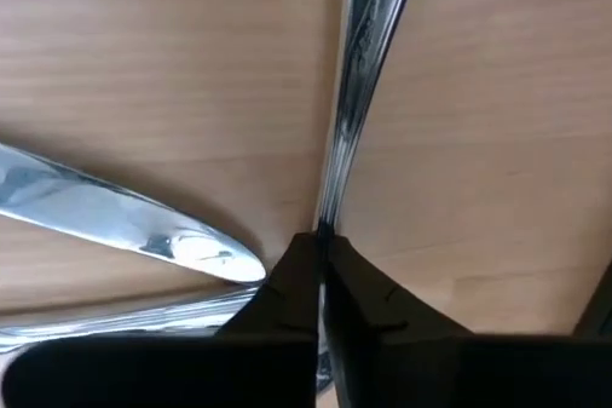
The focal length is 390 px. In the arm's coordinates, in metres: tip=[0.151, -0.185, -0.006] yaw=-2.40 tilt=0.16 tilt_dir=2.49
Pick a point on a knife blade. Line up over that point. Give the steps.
Knife blade: pixel (64, 205)
Going straight down, the gripper lands at: (313, 240)
Error right in the image ≈ -0.063 m
Error up in the image ≈ 0.020 m
Image right, in the arm's axes = (cos(yaw), sin(yaw)) = (cos(-2.40), sin(-2.40)) = (-0.737, -0.675)
Image up, in the arm's axes = (-sin(yaw), cos(yaw)) = (0.675, -0.737)
Move = error right · image right + error up · image up = -0.063 · (-0.737, -0.675) + 0.020 · (0.675, -0.737) = (0.060, 0.028) m
Goal = tip + move = (0.151, -0.185) + (0.060, 0.028) = (0.211, -0.157) m
Length of the move = √(0.060² + 0.028²) = 0.066 m
Lined up already (within 0.02 m)? 0.066 ≥ 0.02, so no
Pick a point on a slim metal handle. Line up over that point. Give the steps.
Slim metal handle: pixel (354, 90)
Going straight down, the gripper lands at: (313, 240)
Error right in the image ≈ 0.007 m
Error up in the image ≈ 0.045 m
Image right, in the arm's axes = (cos(yaw), sin(yaw)) = (cos(-2.40), sin(-2.40)) = (-0.737, -0.675)
Image up, in the arm's axes = (-sin(yaw), cos(yaw)) = (0.675, -0.737)
Move = error right · image right + error up · image up = 0.007 · (-0.737, -0.675) + 0.045 · (0.675, -0.737) = (0.025, -0.038) m
Goal = tip + move = (0.151, -0.185) + (0.025, -0.038) = (0.176, -0.223) m
Length of the move = √(0.025² + (-0.038)²) = 0.045 m
Lined up already (within 0.02 m)? 0.045 ≥ 0.02, so no
